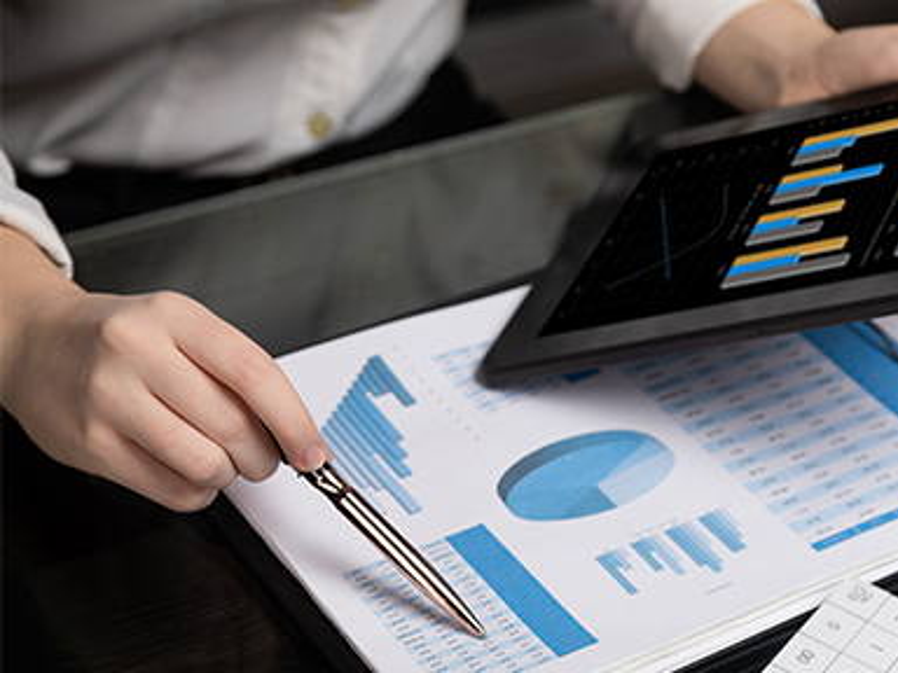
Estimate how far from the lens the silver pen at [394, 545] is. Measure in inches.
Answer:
The depth is 23.9 in.
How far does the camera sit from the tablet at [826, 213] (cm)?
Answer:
Estimated at 70.4 cm.
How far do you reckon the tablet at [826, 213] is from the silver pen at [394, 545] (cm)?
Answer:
My estimate is 23.0 cm.
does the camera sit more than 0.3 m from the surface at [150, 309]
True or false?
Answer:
true
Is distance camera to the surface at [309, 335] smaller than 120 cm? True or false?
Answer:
true
